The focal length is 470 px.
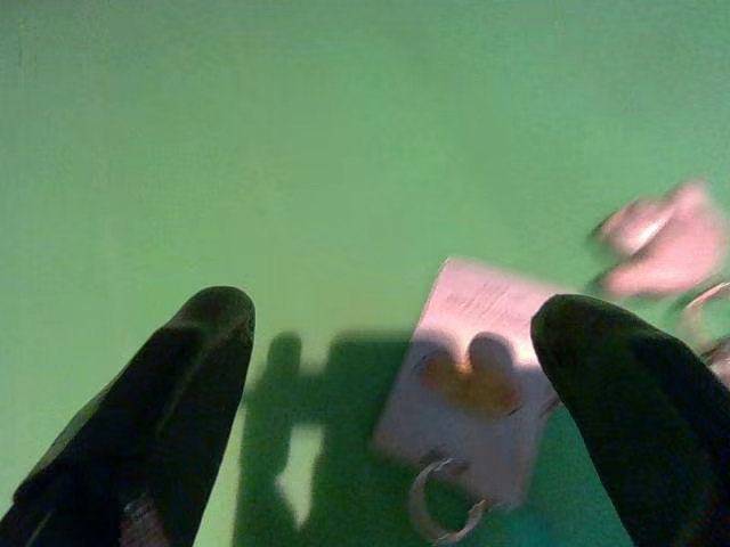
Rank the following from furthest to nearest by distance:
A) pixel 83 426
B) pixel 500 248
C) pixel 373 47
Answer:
pixel 373 47 > pixel 500 248 > pixel 83 426

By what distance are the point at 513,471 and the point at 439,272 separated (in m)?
0.078

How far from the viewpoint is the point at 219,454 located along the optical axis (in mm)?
83

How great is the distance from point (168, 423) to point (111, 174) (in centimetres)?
20.8

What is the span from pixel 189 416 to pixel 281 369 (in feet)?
0.361

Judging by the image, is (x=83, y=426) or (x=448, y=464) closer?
(x=83, y=426)

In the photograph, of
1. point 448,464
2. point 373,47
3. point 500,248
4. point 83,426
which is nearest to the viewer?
point 83,426

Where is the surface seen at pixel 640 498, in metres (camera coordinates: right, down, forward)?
(0.042, 0.035, 0.072)

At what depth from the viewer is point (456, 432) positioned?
0.518ft

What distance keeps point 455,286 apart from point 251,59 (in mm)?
179

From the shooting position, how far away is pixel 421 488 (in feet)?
0.497

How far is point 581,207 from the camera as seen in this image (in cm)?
19.7

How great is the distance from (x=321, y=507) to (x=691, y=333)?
5.82 inches

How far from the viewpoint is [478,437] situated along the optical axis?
156 millimetres

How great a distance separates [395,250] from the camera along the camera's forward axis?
0.197 metres

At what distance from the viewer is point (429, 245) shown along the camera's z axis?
0.196 metres

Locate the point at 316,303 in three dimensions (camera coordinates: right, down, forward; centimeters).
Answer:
(-2.1, 1.2, 18.8)

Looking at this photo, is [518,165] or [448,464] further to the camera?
[518,165]

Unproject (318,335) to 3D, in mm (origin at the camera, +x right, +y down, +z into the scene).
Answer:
(-19, 24, 182)

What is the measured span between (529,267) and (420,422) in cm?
7.6

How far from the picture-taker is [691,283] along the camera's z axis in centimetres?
16.9

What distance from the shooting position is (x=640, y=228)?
18.0 cm

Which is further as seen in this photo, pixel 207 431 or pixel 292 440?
pixel 292 440
